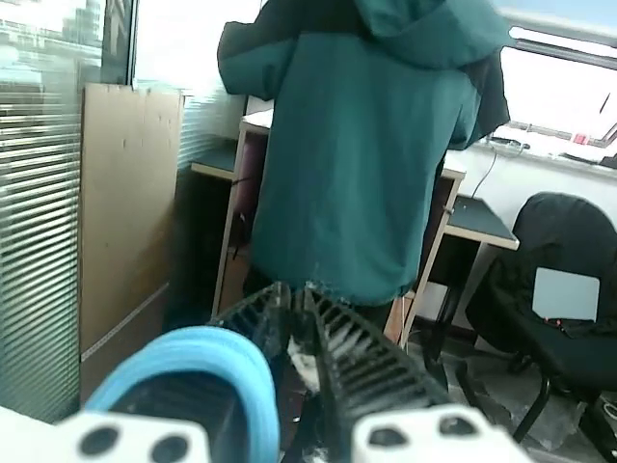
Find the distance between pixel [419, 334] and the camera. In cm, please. 211.3 centimetres.
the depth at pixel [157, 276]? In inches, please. 56.6 inches.
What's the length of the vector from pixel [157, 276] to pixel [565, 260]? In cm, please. 155.4 centimetres.
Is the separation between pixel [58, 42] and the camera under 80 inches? Yes.
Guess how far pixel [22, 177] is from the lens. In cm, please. 83.4 centimetres.
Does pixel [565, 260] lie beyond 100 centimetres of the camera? Yes.
